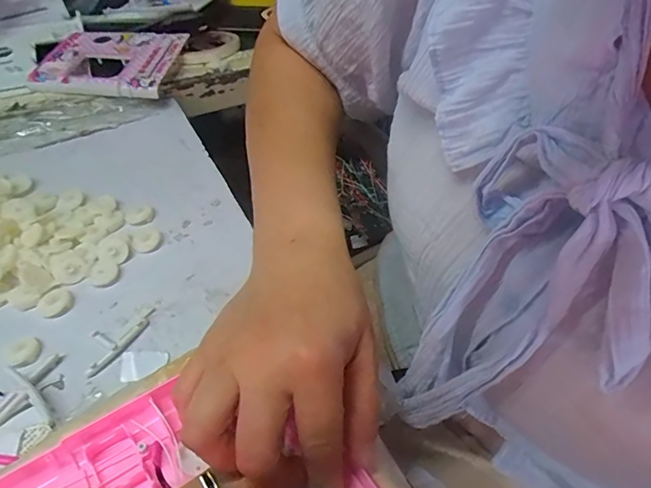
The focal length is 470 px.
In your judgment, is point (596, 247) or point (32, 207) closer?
point (596, 247)

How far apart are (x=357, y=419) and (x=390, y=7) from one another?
0.226 m

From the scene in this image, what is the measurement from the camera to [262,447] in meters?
0.207

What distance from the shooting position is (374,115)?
1.258 ft

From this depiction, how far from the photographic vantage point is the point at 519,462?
1.027 ft

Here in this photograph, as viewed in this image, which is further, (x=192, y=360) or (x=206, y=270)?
(x=206, y=270)

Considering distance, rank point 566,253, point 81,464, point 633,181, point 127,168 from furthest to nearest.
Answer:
point 127,168 > point 81,464 > point 566,253 > point 633,181

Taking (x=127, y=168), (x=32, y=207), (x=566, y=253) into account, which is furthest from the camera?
(x=127, y=168)

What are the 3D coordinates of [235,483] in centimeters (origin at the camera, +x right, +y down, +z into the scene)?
(-4.5, 12.0, 23.3)

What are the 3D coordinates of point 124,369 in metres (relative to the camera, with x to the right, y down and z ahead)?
(-0.134, 0.084, 0.313)

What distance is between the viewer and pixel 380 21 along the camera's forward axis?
27.1 cm

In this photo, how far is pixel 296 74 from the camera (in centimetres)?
37.0

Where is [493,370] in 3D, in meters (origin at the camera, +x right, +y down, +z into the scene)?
(0.078, 0.058, 0.216)

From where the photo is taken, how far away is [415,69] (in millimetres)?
249

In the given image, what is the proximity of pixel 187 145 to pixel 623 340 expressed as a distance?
16.27 inches

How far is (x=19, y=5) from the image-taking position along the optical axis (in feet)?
1.945

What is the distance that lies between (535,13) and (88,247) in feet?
1.120

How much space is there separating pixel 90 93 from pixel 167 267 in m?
0.248

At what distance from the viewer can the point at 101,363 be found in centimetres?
31.3

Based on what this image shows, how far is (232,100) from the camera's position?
1.903ft

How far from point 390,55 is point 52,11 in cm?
52.3

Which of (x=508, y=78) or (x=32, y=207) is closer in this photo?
(x=508, y=78)

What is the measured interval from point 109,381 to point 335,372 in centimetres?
17.6
